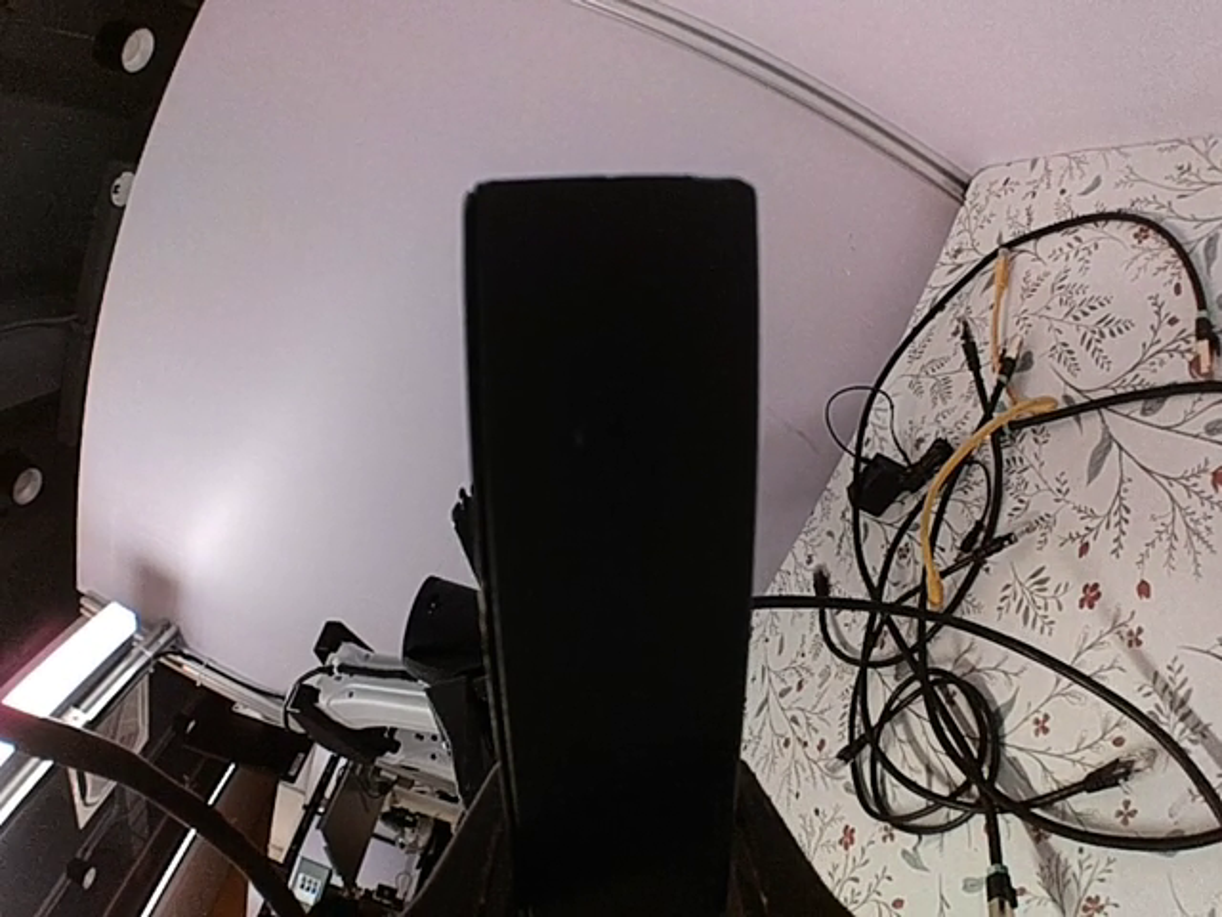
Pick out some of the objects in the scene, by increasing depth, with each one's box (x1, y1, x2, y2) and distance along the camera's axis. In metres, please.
black cable: [756, 212, 1222, 886], 0.356 m
yellow cable: [920, 397, 1058, 609], 0.392 m
yellow cable: [989, 248, 1010, 373], 0.488 m
black power adapter: [848, 437, 953, 518], 0.545 m

